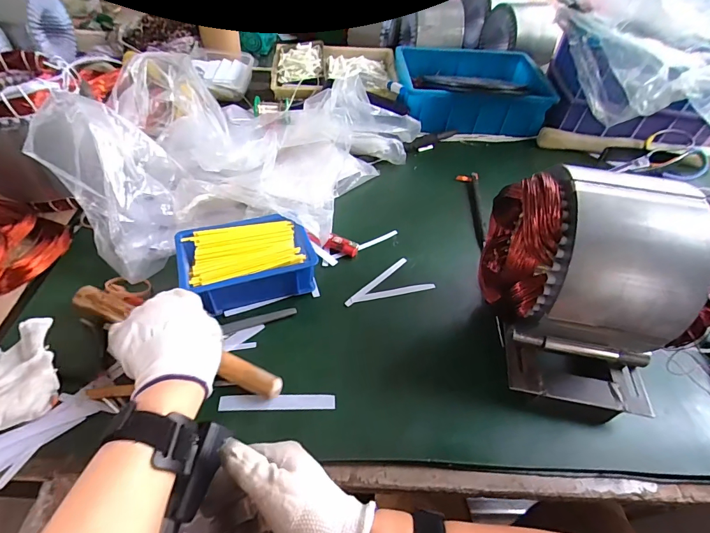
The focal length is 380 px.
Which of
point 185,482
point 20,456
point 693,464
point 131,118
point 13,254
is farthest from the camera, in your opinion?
point 131,118

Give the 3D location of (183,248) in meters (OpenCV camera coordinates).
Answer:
(-0.193, -0.020, 0.422)

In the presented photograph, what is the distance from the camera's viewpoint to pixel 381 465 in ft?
1.119

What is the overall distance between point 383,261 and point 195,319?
0.255 meters

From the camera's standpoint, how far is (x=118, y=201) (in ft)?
1.319

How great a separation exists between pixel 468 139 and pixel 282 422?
2.138 ft

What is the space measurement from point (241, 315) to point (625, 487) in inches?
16.48

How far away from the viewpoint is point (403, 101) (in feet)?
2.306

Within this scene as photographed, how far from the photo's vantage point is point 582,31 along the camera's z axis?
0.629m

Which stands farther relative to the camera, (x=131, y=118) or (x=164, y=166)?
(x=131, y=118)

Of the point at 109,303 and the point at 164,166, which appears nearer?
the point at 109,303

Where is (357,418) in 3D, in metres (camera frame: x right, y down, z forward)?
(0.003, 0.150, 0.371)

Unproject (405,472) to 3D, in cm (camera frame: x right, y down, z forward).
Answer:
(4.6, 18.6, 33.9)

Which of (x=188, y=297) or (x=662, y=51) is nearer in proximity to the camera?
(x=188, y=297)

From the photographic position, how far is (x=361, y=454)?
0.346 metres

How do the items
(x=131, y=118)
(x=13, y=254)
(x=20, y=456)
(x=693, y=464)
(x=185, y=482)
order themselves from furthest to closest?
(x=131, y=118)
(x=13, y=254)
(x=693, y=464)
(x=20, y=456)
(x=185, y=482)

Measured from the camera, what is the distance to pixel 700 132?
702 mm

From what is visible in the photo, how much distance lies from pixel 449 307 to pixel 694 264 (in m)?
0.234

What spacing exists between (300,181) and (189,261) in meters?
0.195

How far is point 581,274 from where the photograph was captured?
0.410 m

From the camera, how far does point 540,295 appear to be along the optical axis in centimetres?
31.4

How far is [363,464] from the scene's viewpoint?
34.0 centimetres
